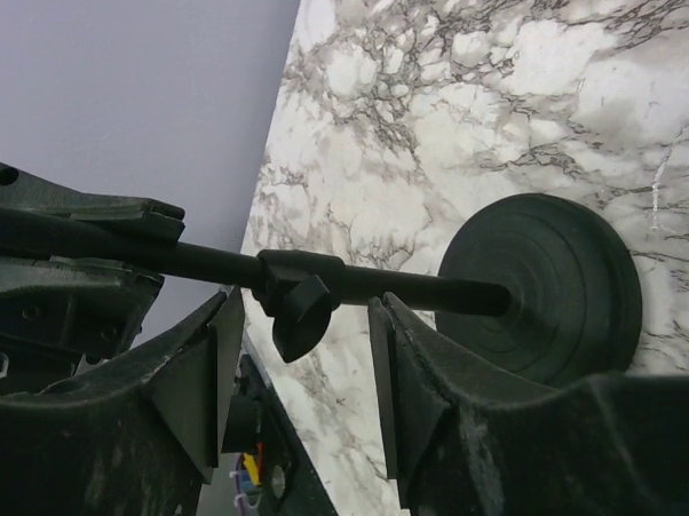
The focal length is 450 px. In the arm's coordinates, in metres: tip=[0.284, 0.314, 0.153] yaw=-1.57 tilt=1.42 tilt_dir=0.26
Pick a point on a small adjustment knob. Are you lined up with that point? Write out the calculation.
Small adjustment knob: at (299, 311)
Spot straight below the gripper: (308, 303)
Gap right in the picture ≈ 0.006 m
Gap up in the picture ≈ -0.005 m
Picture right, in the arm's axes = (cos(yaw), sin(yaw)) = (cos(-1.57), sin(-1.57)) = (0.001, -1.000)
Picture up, in the arm's axes = (-sin(yaw), cos(yaw)) = (1.000, 0.001)
Move = gap right × picture right + gap up × picture up = 0.006 × (0.001, -1.000) + (-0.005) × (1.000, 0.001) = (-0.005, -0.006) m
Goal = tip + move = (0.284, 0.314) + (-0.005, -0.006) = (0.279, 0.308) m
Distance to move = √((-0.005)² + (-0.006)²) = 0.008 m
Lined up (within 0.02 m)? 0.008 < 0.02, so yes
